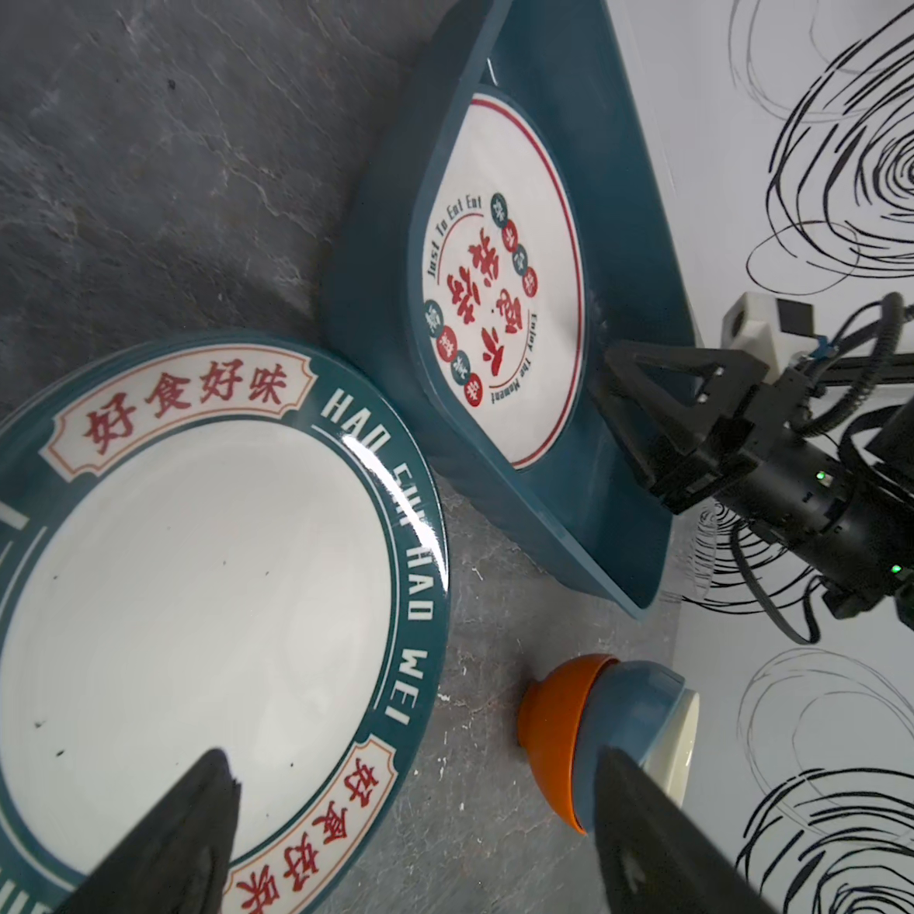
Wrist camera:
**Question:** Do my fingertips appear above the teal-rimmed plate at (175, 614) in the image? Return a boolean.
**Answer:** false

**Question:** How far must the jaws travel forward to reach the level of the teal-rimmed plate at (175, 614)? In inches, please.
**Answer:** ~2.9in

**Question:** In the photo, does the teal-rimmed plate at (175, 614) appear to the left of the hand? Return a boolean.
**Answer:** true

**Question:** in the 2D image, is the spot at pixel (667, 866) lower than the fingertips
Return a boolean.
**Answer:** true

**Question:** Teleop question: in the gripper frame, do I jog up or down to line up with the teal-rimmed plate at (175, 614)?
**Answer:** down

